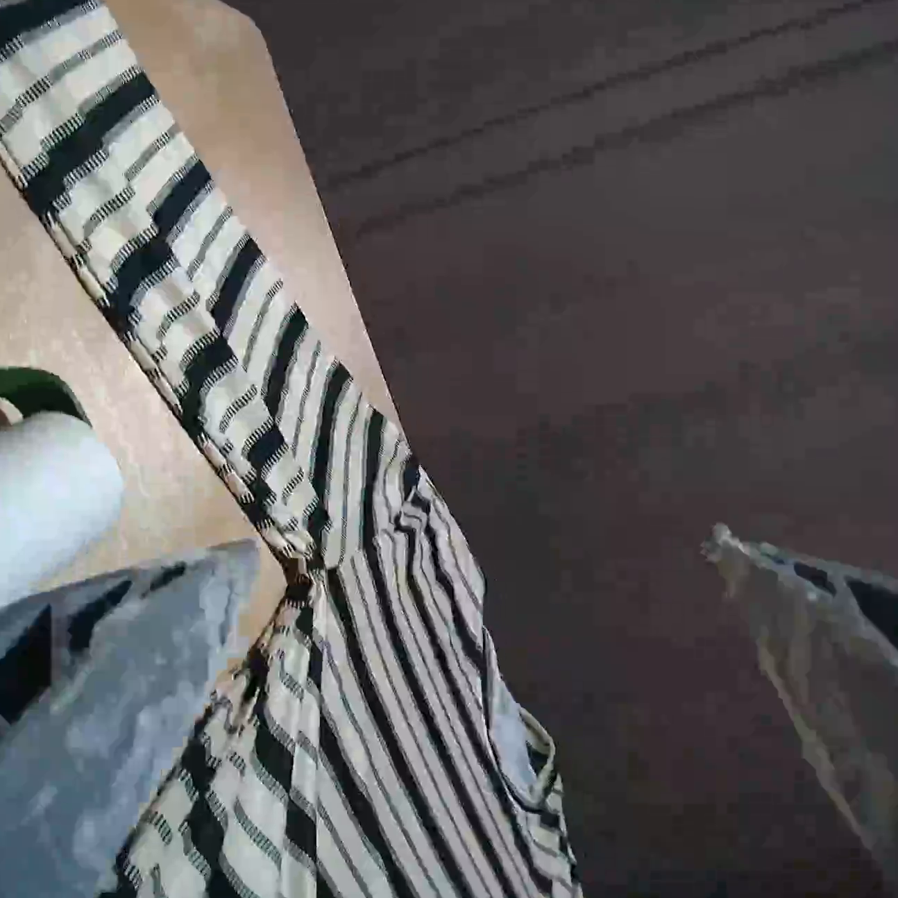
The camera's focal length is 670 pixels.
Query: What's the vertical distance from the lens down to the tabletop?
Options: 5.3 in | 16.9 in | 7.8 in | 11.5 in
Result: 7.8 in
